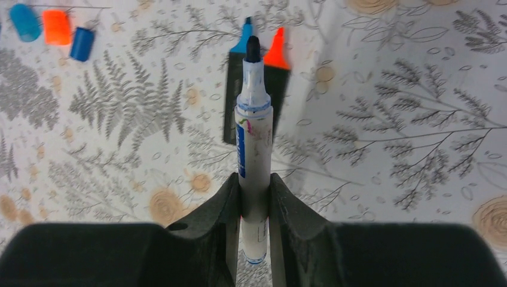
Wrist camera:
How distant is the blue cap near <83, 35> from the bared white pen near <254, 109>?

Approximately 247 millimeters

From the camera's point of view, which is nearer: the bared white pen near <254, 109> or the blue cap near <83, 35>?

The bared white pen

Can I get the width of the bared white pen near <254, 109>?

Approximately 15 millimeters

